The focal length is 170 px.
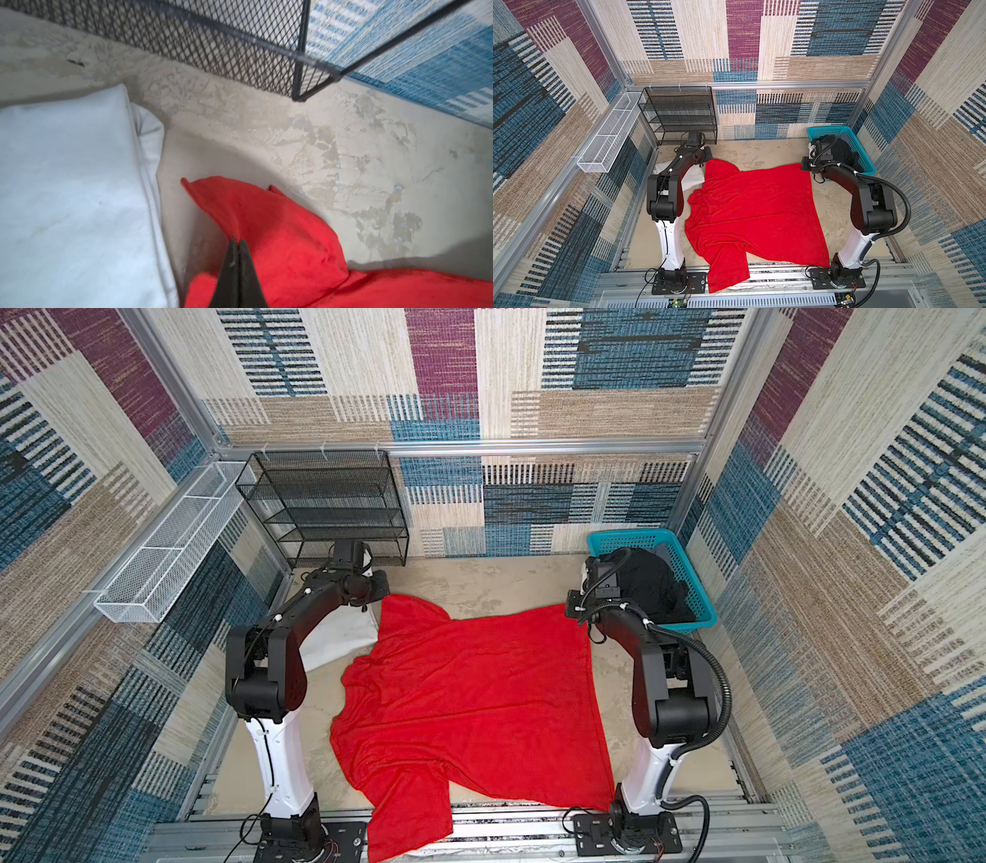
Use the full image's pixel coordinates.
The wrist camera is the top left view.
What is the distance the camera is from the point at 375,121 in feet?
0.874

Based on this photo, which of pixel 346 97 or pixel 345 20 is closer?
pixel 345 20

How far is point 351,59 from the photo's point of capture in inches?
10.37

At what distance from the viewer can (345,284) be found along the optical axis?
0.672 ft

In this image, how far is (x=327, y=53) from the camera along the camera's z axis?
10.14 inches

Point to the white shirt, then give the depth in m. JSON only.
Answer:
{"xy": [67, 187], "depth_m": 0.132}

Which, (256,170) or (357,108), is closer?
(256,170)

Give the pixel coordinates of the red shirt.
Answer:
(279,234)

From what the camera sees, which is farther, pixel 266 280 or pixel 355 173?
pixel 355 173

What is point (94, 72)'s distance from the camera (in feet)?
0.564

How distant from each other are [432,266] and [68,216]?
0.444 metres

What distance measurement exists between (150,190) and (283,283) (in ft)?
0.538

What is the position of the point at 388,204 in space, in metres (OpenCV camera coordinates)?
(0.218, 0.075, 0.248)

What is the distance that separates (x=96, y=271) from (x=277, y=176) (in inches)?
7.11

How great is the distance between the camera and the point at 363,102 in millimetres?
266

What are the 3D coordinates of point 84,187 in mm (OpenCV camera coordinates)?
(-120, 28, 135)

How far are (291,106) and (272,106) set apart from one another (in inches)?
1.11

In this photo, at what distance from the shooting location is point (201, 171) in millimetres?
185

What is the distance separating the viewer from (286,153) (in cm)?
21.5
